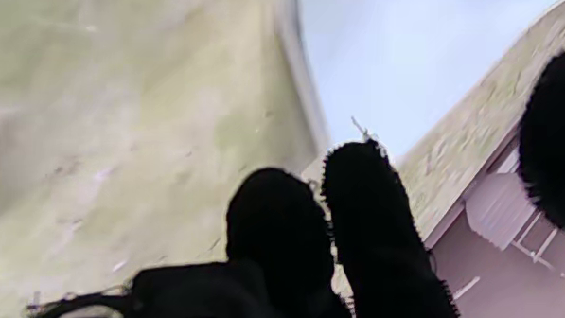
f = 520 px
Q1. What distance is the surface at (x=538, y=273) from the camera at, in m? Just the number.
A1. 0.583

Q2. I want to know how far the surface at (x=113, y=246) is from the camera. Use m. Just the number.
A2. 0.156

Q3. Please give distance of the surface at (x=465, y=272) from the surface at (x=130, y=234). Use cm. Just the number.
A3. 51.8

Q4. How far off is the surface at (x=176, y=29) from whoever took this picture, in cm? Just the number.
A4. 13.6

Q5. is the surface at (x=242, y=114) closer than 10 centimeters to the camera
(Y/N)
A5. N

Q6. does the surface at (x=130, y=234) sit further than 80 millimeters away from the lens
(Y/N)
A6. Y

